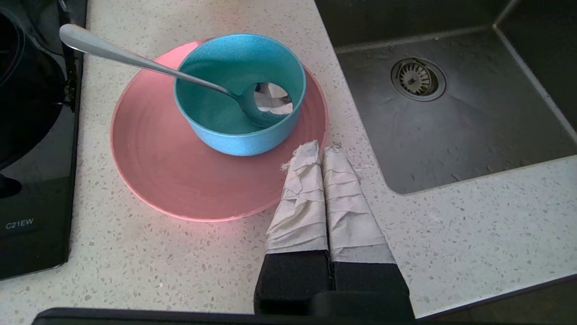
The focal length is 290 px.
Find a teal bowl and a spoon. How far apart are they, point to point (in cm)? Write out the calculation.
Teal bowl: pixel (239, 60), depth ~ 29.7 cm
Spoon: pixel (265, 102), depth ~ 27.3 cm
Gap in the image plane ~ 5.5 cm
Depth gap = 29.7 - 27.3 = 2.4 cm
Distance = sqrt(gap in the image plane**2 + depth gap**2) = sqrt(5.5**2 + 2.4**2) = 6.0 cm
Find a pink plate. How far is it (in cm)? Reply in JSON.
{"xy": [201, 184], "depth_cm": 26.4}
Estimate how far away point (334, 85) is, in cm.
33.4
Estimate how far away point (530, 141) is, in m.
0.561
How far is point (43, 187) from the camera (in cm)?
26.6
